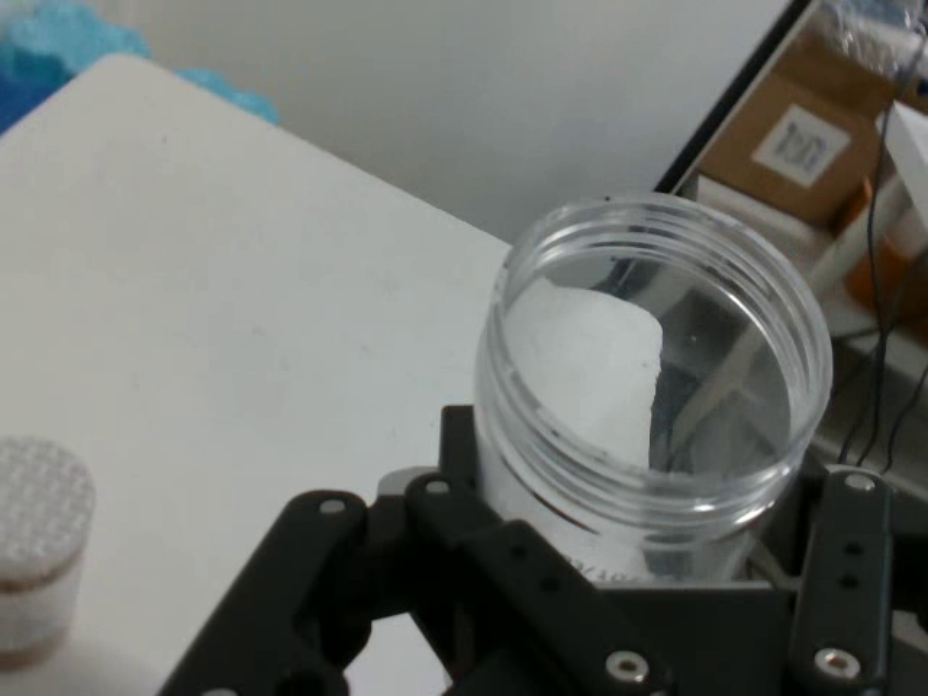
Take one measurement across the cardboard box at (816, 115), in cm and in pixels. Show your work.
Physical size ≈ 23.6 cm
Edges: (766, 202), (849, 60)
Size in pixels = √((849 − 766)² + (202 − 60)²) = 164 px
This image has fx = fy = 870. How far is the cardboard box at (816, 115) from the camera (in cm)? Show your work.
Depth = focal length × physical size ÷ size in pixels = 870 × 23.6 ÷ 164 = 125.2 cm
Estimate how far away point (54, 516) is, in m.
0.395
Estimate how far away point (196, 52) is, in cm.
120.5
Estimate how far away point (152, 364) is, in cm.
61.0
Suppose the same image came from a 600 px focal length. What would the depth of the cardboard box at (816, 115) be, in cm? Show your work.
Depth = focal length × physical size ÷ size in pixels = 600 × 23.6 ÷ 164 = 86.3 cm
